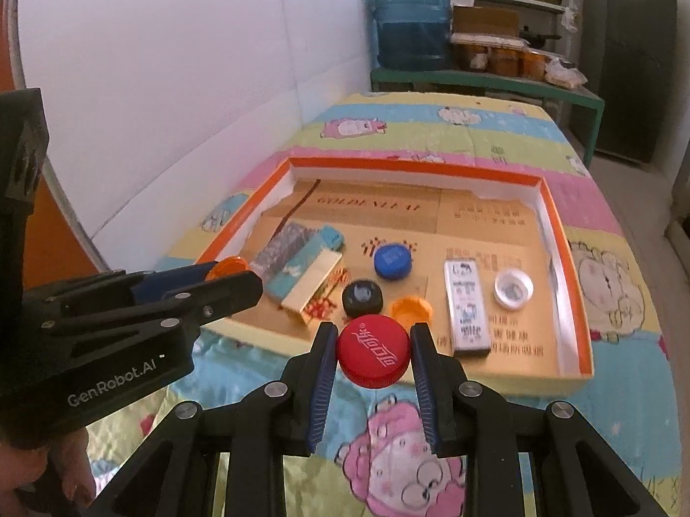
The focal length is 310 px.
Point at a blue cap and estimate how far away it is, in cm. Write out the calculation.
Location: (394, 258)
Edge pixels: (374, 264), (411, 259)
Apparent size = sqrt((411 - 374)^2 + (264 - 259)^2) = 37 px
Actual size: about 2.9 cm
Depth = focal length * actual size / apparent size = 310 * 2.9 / 37 = 24.3 cm
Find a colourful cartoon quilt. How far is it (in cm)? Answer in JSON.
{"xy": [375, 492], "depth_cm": 12.9}
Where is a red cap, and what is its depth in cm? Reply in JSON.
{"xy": [372, 345], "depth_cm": 11.4}
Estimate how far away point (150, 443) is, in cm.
4.5
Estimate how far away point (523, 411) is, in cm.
6.7
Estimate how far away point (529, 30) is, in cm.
148.9
